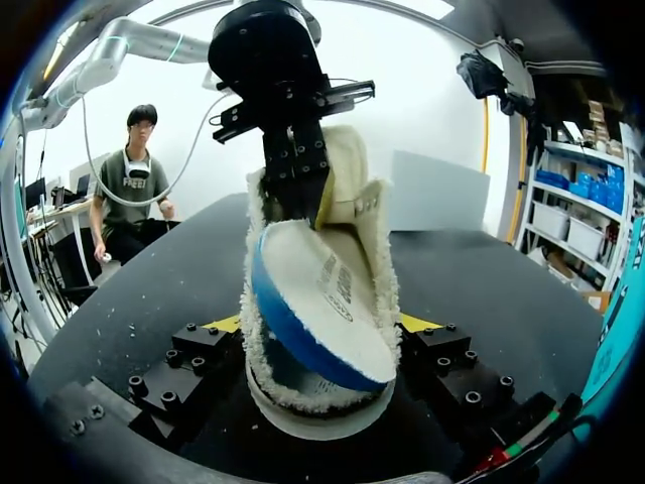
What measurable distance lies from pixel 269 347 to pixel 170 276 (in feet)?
0.60

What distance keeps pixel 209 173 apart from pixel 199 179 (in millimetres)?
93

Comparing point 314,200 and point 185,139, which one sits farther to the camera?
point 185,139

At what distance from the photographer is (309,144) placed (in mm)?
135

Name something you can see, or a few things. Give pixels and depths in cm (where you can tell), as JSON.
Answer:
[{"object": "fleecy collar", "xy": [378, 232], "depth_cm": 11.0}, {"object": "insole", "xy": [323, 304]}]

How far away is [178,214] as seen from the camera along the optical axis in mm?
1309

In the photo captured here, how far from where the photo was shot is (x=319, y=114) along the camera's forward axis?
0.14 m

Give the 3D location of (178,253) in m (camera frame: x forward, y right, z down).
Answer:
(0.230, -0.188, 0.018)

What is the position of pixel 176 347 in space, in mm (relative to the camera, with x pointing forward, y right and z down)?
(65, -62, 45)

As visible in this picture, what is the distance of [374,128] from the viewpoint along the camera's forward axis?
110.4 cm

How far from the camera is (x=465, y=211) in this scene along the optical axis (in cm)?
38.9

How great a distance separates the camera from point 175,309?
0.451 ft

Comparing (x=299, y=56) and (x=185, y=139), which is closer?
(x=299, y=56)

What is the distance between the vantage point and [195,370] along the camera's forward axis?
0.176 feet

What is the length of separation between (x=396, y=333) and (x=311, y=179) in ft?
0.34

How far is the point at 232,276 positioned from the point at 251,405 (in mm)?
137

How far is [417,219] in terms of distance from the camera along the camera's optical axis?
0.37m

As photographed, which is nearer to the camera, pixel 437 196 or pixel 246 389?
pixel 246 389
